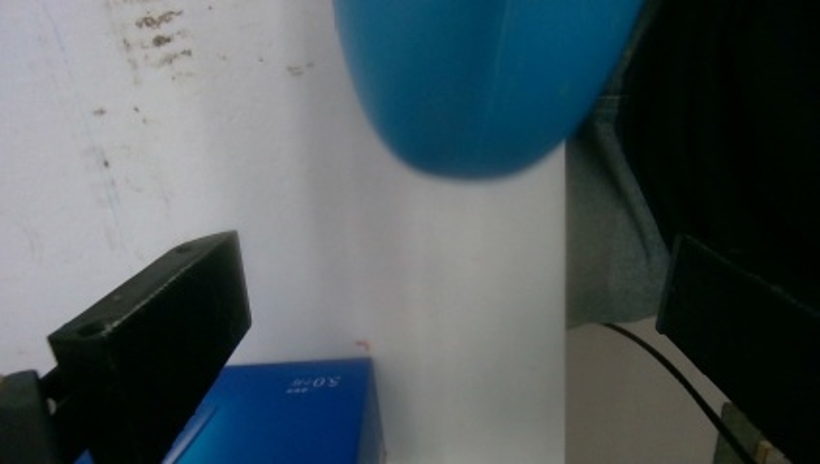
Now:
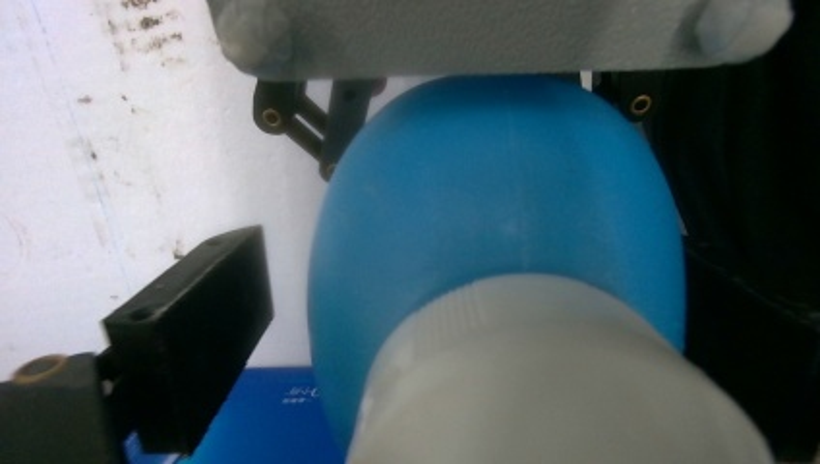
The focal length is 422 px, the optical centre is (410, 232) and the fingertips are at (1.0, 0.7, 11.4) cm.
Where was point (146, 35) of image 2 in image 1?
[158, 52]
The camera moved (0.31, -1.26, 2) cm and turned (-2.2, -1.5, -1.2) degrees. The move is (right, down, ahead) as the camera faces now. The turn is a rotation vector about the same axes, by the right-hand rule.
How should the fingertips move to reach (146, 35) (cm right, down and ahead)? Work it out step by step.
Match in image 1: (158, 52)
Lens distortion: small
With the camera's turn undone = (158, 52) rotated by (2.2, 1.5, 1.2) degrees = (173, 30)
Shift in x = 173 - 146 = 27 px
Pixels from centre = 173 - 410 = -237 px
Depth = (focal length · move right - pixels from centre · move ahead) / shift = (422 · 0.31 - (-237) · 2) / 27 = (130.82 - (-474)) / 27 = 604.82 / 27 = 22.4 cm
Right of the camera ≈ -14.2 cm
Down from the camera ≈ -10.6 cm
From the fingertips = (right, down, depth) - fingertips = (-14.2, -10.6, 22.4) - (1.0, 0.7, 11.4) = (-15.2, -11.3, 11.0) cm
Between the fingers? no
